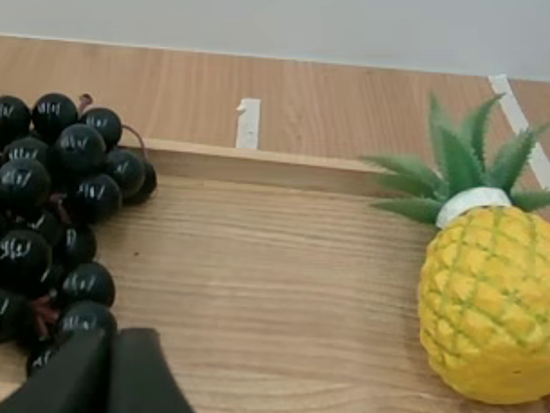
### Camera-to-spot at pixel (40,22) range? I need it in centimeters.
46.7

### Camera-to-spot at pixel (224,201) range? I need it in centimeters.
33.8

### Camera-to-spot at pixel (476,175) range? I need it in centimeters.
28.2

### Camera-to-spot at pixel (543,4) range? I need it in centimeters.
45.8

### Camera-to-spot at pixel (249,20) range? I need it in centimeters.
46.6

